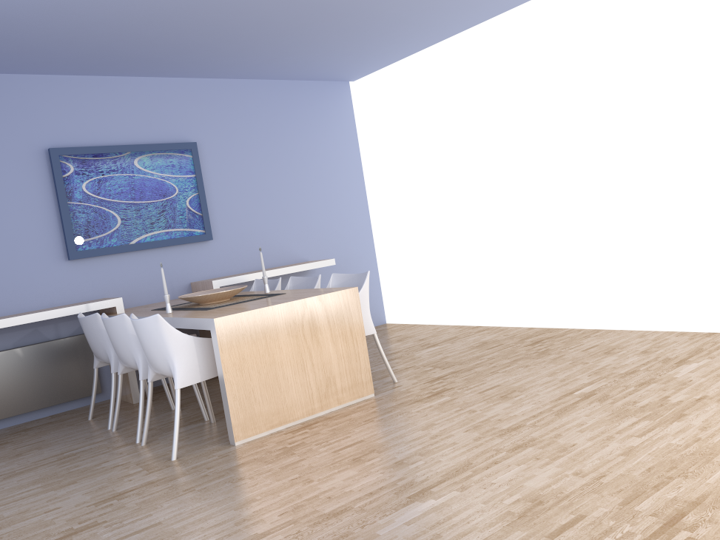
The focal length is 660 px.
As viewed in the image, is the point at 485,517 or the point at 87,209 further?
the point at 87,209

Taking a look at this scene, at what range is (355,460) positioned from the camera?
10.2 ft

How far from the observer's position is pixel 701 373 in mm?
3602

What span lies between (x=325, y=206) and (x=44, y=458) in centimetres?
376

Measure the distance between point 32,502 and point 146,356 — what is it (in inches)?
36.5

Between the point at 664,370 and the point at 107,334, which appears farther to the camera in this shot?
the point at 107,334

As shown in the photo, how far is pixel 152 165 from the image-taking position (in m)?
5.74

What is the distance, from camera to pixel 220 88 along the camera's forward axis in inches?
246

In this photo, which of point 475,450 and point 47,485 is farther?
point 47,485

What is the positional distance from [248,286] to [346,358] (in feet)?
8.06

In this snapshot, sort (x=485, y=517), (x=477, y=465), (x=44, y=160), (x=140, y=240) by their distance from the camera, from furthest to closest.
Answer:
1. (x=140, y=240)
2. (x=44, y=160)
3. (x=477, y=465)
4. (x=485, y=517)

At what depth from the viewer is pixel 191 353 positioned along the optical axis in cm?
367

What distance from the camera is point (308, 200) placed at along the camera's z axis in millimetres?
6785

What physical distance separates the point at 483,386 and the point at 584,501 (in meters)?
1.74

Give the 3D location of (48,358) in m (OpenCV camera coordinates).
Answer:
(-2.44, 0.69, 5.16)

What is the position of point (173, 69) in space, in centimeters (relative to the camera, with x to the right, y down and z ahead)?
(-162, -174, 572)

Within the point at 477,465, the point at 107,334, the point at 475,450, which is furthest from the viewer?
the point at 107,334

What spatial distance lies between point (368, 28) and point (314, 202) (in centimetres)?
200

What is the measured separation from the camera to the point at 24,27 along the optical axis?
4.26m

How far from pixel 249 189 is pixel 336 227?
3.50ft

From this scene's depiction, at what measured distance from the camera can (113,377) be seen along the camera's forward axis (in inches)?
178

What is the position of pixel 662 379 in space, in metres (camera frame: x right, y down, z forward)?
(1.67, 0.61, 3.61)

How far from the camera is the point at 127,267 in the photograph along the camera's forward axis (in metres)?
5.64
